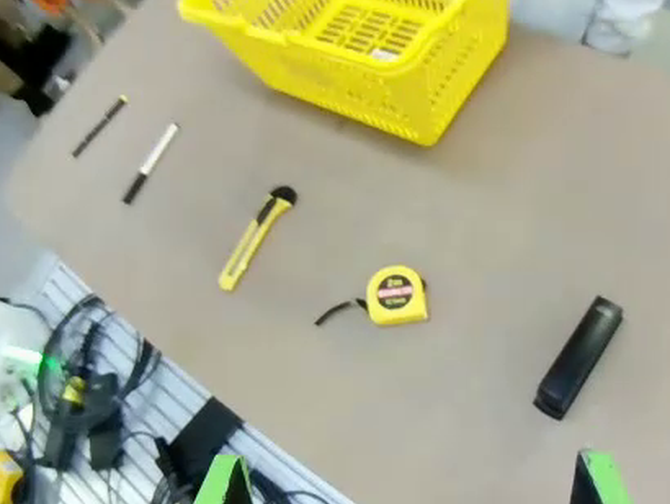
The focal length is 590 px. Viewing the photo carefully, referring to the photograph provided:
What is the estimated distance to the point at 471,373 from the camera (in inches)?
22.12

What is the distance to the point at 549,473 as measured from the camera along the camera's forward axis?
49.6cm

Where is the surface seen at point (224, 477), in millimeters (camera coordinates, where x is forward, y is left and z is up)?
(125, 26, -49)

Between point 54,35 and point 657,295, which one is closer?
point 657,295

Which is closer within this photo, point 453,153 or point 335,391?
point 335,391

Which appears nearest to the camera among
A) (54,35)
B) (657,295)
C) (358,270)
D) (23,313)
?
(657,295)

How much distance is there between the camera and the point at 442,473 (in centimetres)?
53.2

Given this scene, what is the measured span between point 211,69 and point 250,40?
0.268 meters

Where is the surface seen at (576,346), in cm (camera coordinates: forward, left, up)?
(49.5, -21.4, -8.3)

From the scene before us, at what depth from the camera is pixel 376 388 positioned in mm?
591

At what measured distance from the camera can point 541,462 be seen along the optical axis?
0.502 metres

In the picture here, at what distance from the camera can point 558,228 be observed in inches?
23.25

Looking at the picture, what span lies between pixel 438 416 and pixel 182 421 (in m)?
0.433

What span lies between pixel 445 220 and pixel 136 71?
0.640 m

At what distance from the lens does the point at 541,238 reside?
1.945 ft

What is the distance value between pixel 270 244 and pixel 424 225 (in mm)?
187

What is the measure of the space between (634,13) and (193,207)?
695 millimetres

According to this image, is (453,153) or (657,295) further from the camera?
(453,153)

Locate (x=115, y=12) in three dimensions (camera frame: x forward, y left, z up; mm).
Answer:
(2720, 1135, 1210)

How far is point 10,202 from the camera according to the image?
3.174 ft

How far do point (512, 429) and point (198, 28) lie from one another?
805 millimetres

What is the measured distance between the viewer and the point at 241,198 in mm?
757

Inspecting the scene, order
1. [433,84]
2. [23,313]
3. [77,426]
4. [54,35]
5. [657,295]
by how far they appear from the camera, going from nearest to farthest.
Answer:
1. [657,295]
2. [433,84]
3. [77,426]
4. [23,313]
5. [54,35]
